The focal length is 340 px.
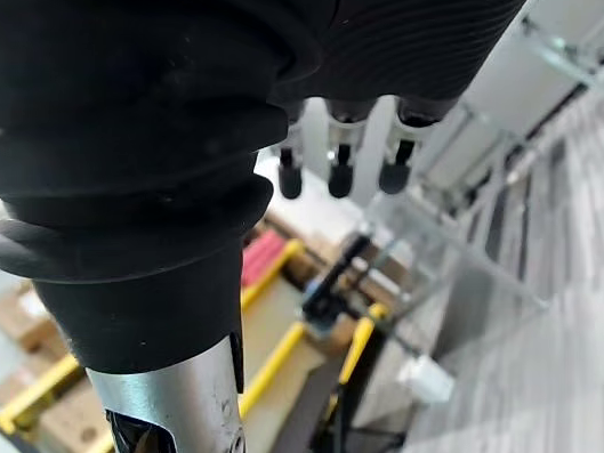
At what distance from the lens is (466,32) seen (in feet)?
0.23

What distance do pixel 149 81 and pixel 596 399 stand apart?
105.2 centimetres

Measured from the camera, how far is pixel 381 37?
69mm

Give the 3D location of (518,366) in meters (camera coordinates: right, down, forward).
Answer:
(0.657, 0.427, 1.044)

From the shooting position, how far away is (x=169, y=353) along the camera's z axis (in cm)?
7.4

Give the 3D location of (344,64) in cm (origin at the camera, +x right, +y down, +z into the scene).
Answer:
(1.0, -3.8, 8.1)

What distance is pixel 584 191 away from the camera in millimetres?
1387

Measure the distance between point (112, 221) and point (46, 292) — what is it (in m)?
0.03

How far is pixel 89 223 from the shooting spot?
60 mm

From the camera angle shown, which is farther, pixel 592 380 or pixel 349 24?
pixel 592 380

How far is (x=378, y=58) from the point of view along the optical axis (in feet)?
0.26

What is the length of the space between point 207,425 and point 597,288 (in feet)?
4.03

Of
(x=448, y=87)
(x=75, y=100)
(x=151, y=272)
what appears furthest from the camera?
(x=448, y=87)

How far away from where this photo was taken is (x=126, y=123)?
0.179 feet

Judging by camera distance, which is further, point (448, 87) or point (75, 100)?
point (448, 87)

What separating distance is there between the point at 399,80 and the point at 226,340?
7.7 centimetres

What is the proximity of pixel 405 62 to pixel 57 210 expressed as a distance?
0.251 feet

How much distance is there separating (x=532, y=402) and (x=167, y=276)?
114.1cm

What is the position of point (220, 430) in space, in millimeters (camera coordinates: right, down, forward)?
(-27, 68, 112)

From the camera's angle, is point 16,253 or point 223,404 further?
point 223,404

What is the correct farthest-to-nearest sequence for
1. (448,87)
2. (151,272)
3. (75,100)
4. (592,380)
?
1. (592,380)
2. (448,87)
3. (151,272)
4. (75,100)

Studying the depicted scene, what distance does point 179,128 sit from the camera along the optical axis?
61mm

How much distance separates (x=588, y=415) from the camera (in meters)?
0.74
